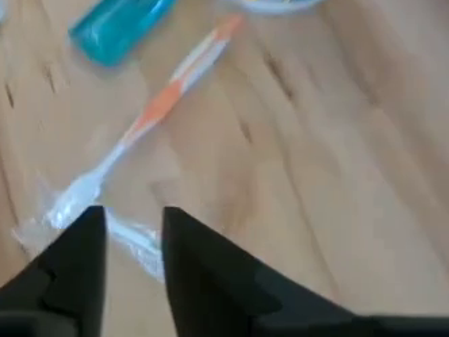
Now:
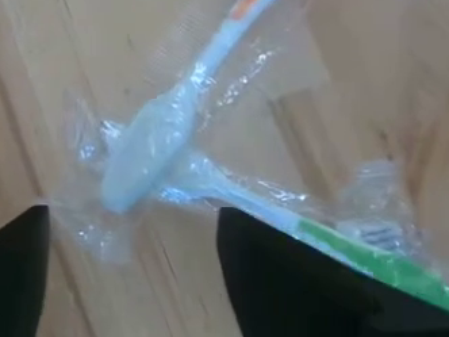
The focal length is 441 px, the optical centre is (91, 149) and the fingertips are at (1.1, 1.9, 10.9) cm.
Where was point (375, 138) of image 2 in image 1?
[203, 206]
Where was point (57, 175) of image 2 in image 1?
[27, 215]
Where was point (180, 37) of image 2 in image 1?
[97, 145]
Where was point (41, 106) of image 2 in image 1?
[21, 177]
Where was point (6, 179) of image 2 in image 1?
out of view
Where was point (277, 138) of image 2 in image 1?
[150, 202]
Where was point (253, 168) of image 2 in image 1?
[136, 217]
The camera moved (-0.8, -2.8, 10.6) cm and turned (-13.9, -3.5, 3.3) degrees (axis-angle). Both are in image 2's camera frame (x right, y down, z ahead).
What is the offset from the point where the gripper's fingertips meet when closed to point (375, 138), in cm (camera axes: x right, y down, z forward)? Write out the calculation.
Match in image 1: (203, 206)
Lens distortion: small
Without the rotation = (203, 206) rotated by (13.9, 3.5, -3.3) degrees = (232, 91)
Parallax in x = 232 - 375 = -143 px
Pixels from centre = 232 - 91 = 141 px
Depth = (focal length · move right - pixels from centre · move ahead) / parallax = (441 · (-0.8) - 141 · 10.6) / (-143) = (-352.8 - 1494.6) / (-143) = -1847.4 / (-143) = 12.9 cm
Right of the camera = (x - centre x) · depth / focal length = (375 - 91) · 12.9 / 441 = 8.3 cm
Down from the camera = (y - centre y) · depth / focal length = (138 - 149) · 12.9 / 441 = -0.3 cm
From the fingertips = (right, down, depth) - fingertips = (8.3, -0.3, 12.9) - (1.1, 1.9, 10.9) = (7.2, -2.2, 2.0) cm
Would closing now pinch that exact spot? no
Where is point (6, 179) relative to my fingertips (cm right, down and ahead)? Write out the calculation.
Match in image 1: out of view, so can't triangulate
Depth ≈ 13.9 cm
Right of the camera = (x - centre x) · depth / focal length = (6 - 91) · 13.9 / 441 = -2.7 cm
Down from the camera = (y - centre y) · depth / focal length = (179 - 149) · 13.9 / 441 = 0.9 cm
From the fingertips = (right, down, depth) - fingertips = (-2.7, 0.9, 13.9) - (1.1, 1.9, 10.9) = (-3.8, -1.0, 3.0) cm
Would closing now pinch that exact spot? no
